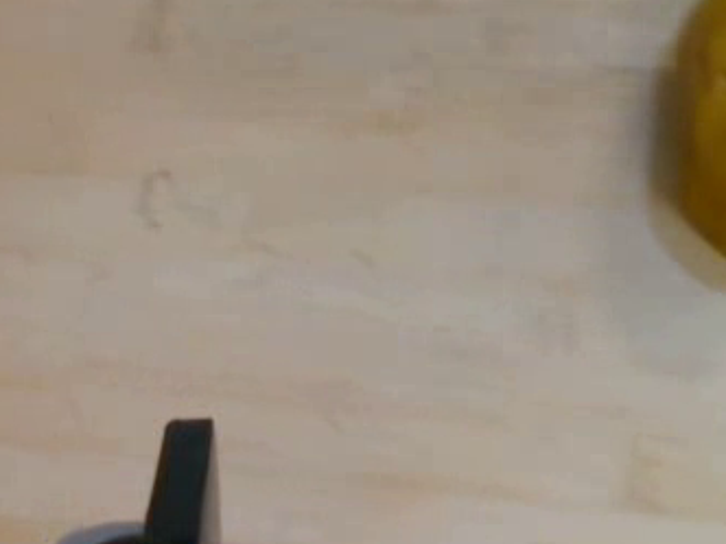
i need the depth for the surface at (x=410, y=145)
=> 458 millimeters
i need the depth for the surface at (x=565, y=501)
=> 424 millimeters
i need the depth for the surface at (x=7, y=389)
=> 458 millimeters
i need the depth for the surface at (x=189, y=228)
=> 462 millimeters
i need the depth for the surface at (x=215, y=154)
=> 467 millimeters
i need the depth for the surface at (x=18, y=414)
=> 455 millimeters
